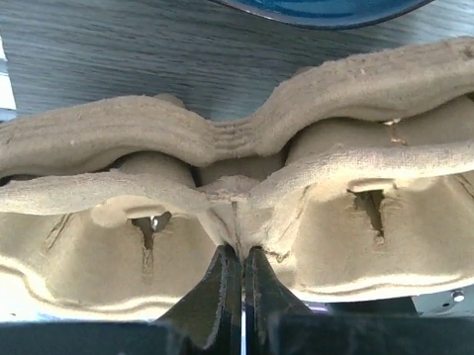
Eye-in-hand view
Question: How far across, left or right, is the pulp cup carrier at (378, 163) from the jaws in cm? Digits only. Positive means right.
Answer: 3.8

